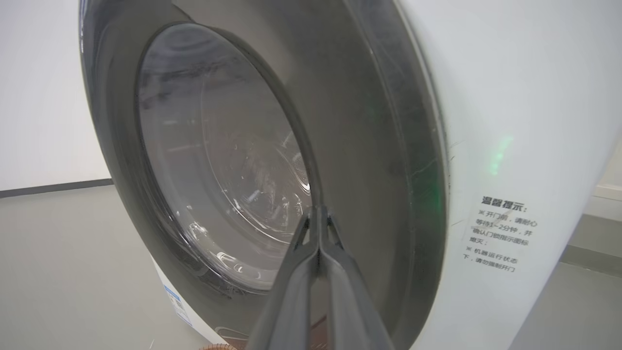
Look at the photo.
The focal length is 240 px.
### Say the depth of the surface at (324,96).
Approximately 14.7 centimeters.

